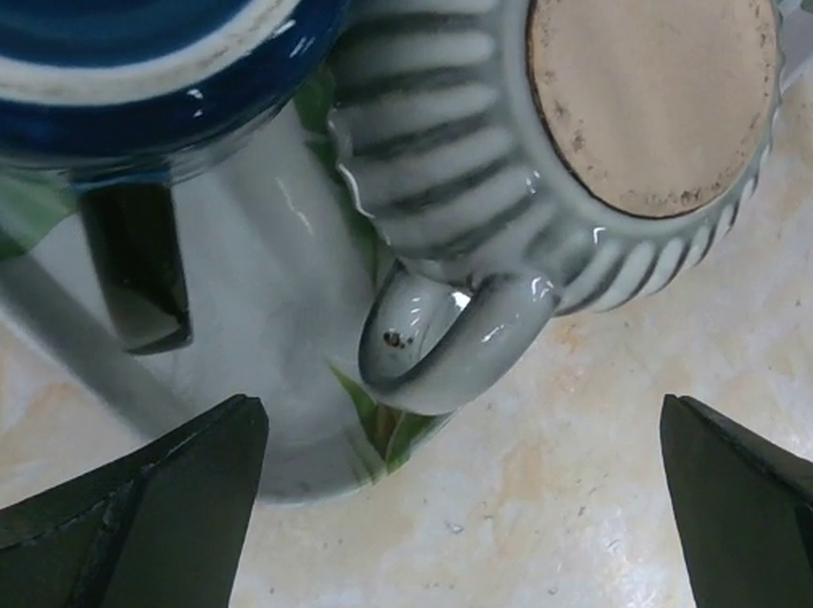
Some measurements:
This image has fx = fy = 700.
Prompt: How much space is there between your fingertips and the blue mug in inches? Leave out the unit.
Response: 3.8

